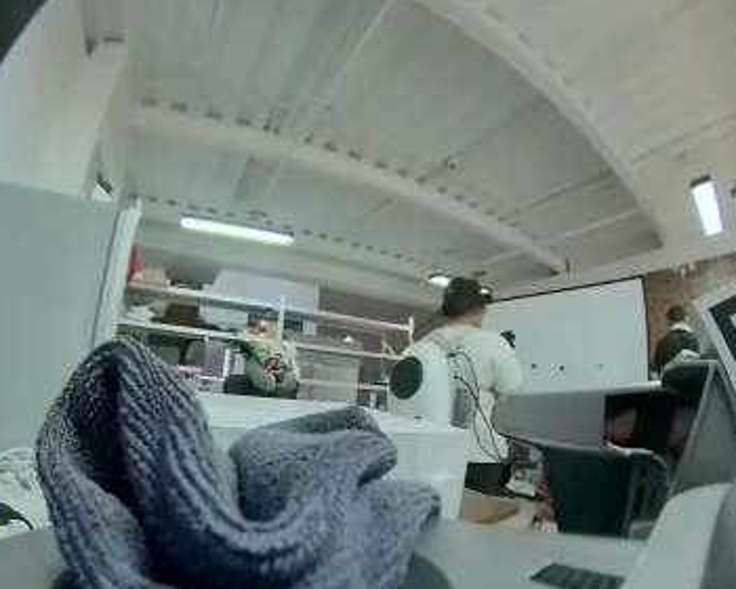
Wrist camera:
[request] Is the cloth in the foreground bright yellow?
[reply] No, it is blue-grey.
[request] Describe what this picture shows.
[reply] A crumpled blue-grey cloth lies on a surface in a workspace with shelves, a large white board, and people in the background under a high white ceiling.
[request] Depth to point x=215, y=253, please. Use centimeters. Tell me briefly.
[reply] Roughly 374 cm from the viewpoint.
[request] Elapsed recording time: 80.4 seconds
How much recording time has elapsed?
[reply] 80.4 seconds
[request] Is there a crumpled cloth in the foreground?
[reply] Yes, a crumpled blue-grey cloth lies in the foreground.
